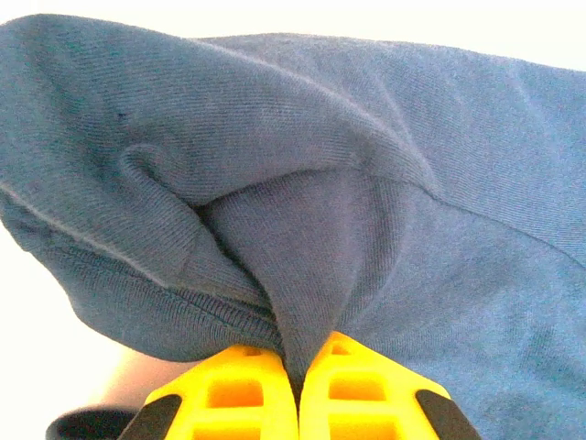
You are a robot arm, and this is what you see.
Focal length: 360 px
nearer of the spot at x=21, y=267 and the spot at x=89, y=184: spot at x=89, y=184
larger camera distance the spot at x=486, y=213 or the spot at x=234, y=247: spot at x=486, y=213
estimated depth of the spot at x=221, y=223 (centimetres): 7.6
